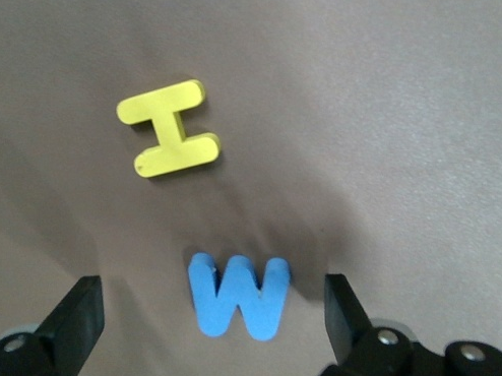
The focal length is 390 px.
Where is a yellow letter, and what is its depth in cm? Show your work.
Location: (178, 151)
Edges: (157, 89), (180, 168)
Apparent size = sqrt((180 - 157)**2 + (168 - 89)**2) = 82 px
Real size ~ 2.9 cm
Depth = focal length * real size / apparent size = 390 * 2.9 / 82 = 13.8 cm
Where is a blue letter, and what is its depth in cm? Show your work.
Location: (215, 300)
Edges: (192, 294), (283, 300)
Apparent size = sqrt((283 - 192)**2 + (300 - 294)**2) = 91 px
Real size ~ 3.5 cm
Depth = focal length * real size / apparent size = 390 * 3.5 / 91 = 15.0 cm
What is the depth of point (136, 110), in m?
0.140
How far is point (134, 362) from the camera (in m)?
0.168
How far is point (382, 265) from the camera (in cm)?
15.1
